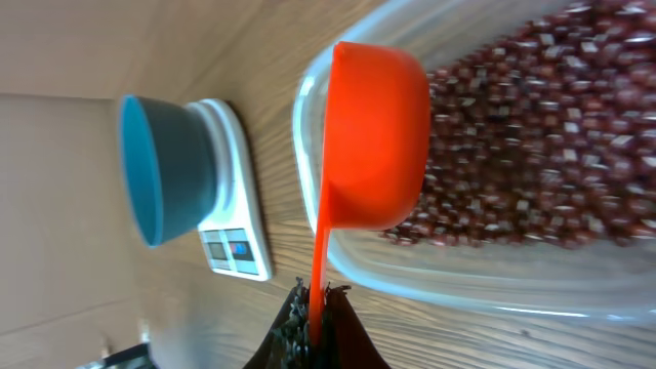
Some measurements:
Operator: In the wrist camera image, what side-to-side and up-down translation aligns the tool tip with the scoop? Reply in plain English.
Robot: Correction is 1.4cm to the right and 4.6cm up.
Operator: Along the approach direction, how far is the scale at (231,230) past the fingertips? Reply in plain English.
Robot: 26.1cm forward.
Operator: Must the end effector translate rightward to align with the scale? Return a boolean.
Robot: false
Operator: Along the gripper's forward direction, how far do the fingertips have left to the scoop? Reply in plain English.
Robot: 1.8cm forward.
